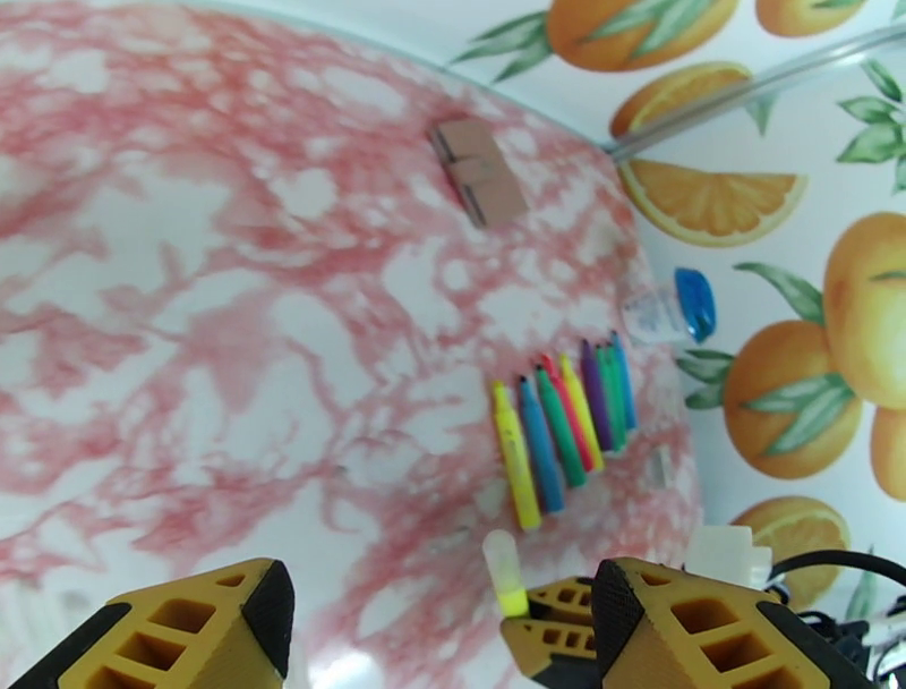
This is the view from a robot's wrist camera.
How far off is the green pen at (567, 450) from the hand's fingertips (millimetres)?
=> 344mm
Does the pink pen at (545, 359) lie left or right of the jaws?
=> right
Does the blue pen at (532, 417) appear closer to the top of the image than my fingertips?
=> yes
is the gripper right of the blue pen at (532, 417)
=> no
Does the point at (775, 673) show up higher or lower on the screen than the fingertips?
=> lower
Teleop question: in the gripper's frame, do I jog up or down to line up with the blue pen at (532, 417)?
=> down
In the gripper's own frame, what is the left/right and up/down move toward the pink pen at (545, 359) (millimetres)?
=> 91mm right, then 120mm down
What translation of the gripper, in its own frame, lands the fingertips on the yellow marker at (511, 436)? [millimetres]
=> 50mm right, then 140mm down, then 233mm forward
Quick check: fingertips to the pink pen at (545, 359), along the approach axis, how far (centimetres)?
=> 32.0cm
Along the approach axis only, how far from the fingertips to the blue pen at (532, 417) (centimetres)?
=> 26.1cm
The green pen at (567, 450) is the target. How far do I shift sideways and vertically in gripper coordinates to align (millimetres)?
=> 110mm right, then 185mm down
